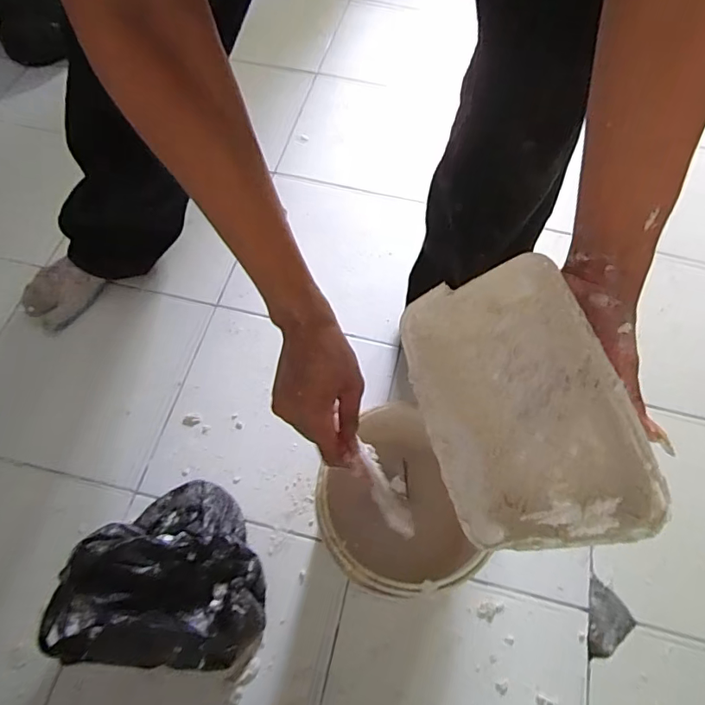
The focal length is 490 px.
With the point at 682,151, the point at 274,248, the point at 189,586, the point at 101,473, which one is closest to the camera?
the point at 682,151

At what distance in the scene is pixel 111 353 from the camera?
72.7 centimetres

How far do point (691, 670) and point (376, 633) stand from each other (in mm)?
388

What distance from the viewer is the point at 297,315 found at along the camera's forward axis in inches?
15.24

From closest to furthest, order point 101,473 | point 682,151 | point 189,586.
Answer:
point 682,151
point 189,586
point 101,473

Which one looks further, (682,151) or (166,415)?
(166,415)

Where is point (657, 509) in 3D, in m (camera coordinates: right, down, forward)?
(0.166, 0.085, 0.265)

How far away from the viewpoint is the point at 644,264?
326 mm

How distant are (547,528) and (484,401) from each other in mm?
102

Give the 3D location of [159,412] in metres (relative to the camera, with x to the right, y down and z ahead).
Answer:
(-0.278, 0.086, 0.699)

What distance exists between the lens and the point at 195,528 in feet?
1.96

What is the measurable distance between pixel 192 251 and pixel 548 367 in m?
0.63

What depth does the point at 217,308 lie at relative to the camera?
77.7 centimetres

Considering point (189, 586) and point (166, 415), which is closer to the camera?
point (189, 586)

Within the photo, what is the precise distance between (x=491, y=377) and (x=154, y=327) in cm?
56.6

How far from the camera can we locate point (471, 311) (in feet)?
1.18

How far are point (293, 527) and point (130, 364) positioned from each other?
13.42 inches

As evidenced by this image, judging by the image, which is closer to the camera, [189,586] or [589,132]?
[589,132]

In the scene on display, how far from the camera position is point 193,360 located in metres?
0.74

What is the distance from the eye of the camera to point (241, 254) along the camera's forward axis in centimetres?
37.2

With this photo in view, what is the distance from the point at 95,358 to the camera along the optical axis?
28.42 inches

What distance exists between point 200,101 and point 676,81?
0.875 ft

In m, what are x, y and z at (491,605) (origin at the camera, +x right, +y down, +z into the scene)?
(0.174, 0.317, 0.610)
